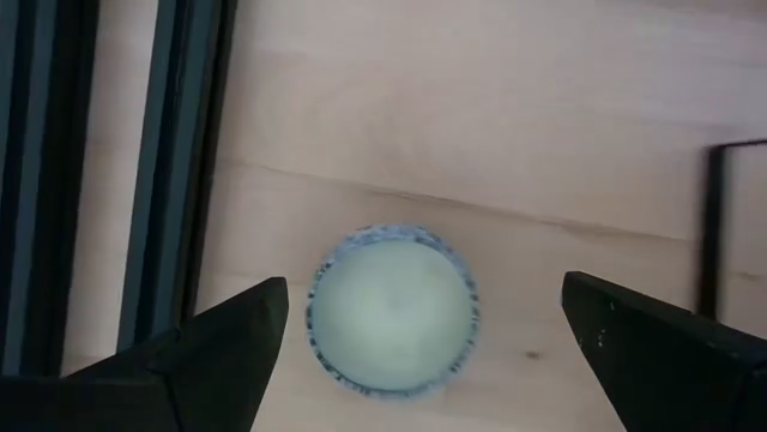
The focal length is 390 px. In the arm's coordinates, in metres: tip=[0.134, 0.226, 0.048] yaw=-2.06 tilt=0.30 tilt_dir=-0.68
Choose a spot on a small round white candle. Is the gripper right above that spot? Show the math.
Small round white candle: at (390, 309)
Going straight down, the gripper lands at: (411, 271)
Error right in the picture ≈ -0.007 m
Error up in the picture ≈ -0.014 m
Picture right, in the arm's axes = (cos(yaw), sin(yaw)) = (cos(-2.06), sin(-2.06)) = (-0.470, -0.883)
Picture up, in the arm's axes = (-sin(yaw), cos(yaw)) = (0.883, -0.470)
Move = error right × picture right + error up × picture up = -0.007 × (-0.470, -0.883) + (-0.014) × (0.883, -0.470) = (-0.009, 0.013) m
Target = tip + move = (0.134, 0.226) + (-0.009, 0.013) = (0.125, 0.239) m
Distance to move = √((-0.009)² + 0.013²) = 0.016 m
Lined up (within 0.02 m)? 0.016 < 0.02, so yes
